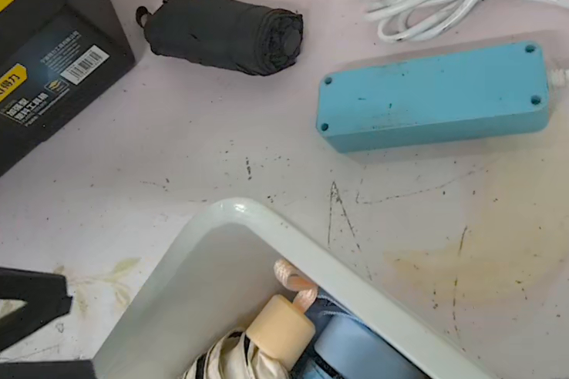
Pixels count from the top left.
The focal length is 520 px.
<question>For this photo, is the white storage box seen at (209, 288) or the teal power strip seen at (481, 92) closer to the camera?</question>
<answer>white storage box</answer>
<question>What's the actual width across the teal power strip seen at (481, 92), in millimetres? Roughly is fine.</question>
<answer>56</answer>
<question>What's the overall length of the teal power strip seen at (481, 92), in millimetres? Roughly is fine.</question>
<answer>159</answer>
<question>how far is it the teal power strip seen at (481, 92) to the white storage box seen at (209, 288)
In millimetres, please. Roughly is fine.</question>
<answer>200</answer>
